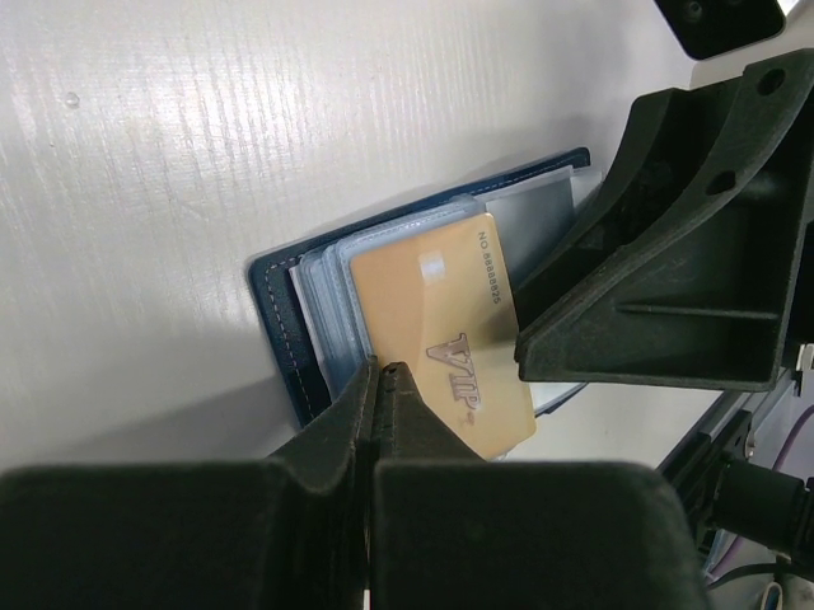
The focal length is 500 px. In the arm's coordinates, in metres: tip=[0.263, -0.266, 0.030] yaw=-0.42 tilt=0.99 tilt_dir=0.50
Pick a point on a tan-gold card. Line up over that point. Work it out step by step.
Tan-gold card: pixel (434, 291)
Where the gripper would land: (356, 363)
Offset right in the image ~ 0.016 m
Offset up in the image ~ 0.023 m
Image right, in the arm's axes = (cos(yaw), sin(yaw)) = (cos(-0.42), sin(-0.42)) = (0.913, -0.408)
Image up, in the arm's axes = (-sin(yaw), cos(yaw)) = (0.408, 0.913)
Move = offset right * image right + offset up * image up = 0.016 * (0.913, -0.408) + 0.023 * (0.408, 0.913) = (0.024, 0.014) m
Goal = tip + move = (0.263, -0.266) + (0.024, 0.014) = (0.287, -0.252) m
Distance to move = sqrt(0.024**2 + 0.014**2) = 0.028 m
Already lined up (within 0.02 m)? 0.028 >= 0.02, so no
